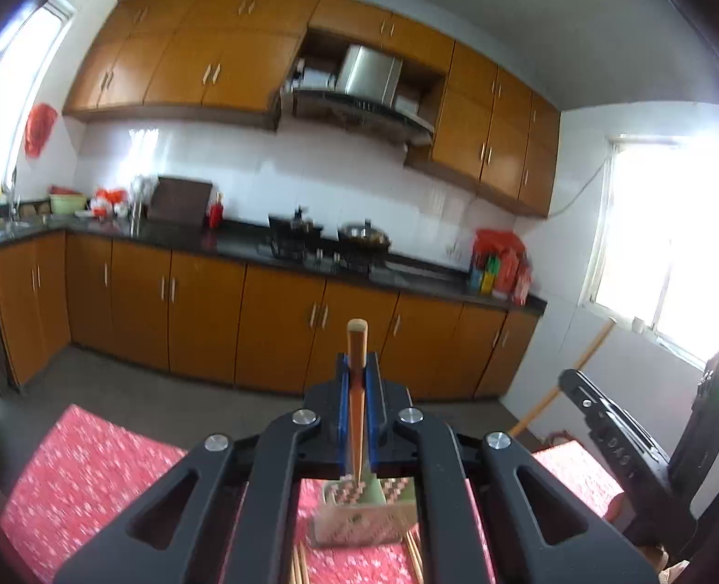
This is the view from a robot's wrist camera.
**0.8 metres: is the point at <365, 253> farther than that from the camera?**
yes

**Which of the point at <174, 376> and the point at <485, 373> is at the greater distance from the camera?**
point at <485, 373>

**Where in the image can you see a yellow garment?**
not in view

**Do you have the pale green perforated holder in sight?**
yes

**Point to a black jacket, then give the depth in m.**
can't see any black jacket

